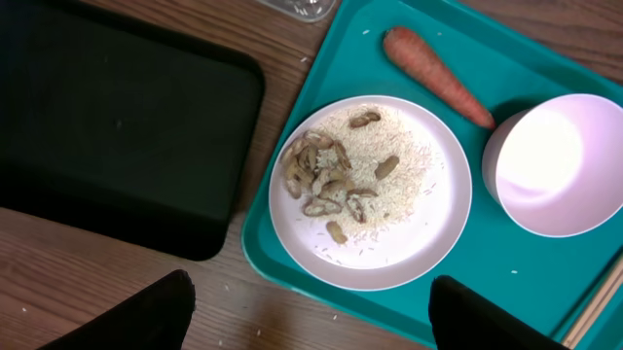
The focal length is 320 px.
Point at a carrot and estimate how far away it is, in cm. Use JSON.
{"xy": [412, 54], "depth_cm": 26.0}
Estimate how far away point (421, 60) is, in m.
0.26
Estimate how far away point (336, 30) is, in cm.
26.9
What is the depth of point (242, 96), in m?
0.29
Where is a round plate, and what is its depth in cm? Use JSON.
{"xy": [382, 262], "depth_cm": 32.1}
